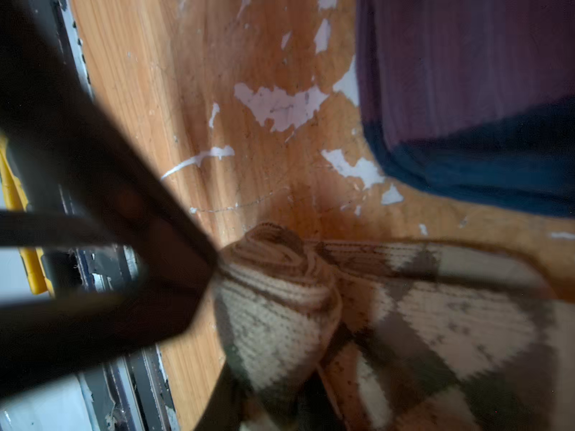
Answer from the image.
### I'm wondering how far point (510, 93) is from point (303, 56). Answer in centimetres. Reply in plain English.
They're about 5.9 cm apart.

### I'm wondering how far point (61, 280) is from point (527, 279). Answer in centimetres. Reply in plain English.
They're about 25.3 cm apart.

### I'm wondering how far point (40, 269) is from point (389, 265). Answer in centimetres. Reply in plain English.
They're about 23.8 cm apart.

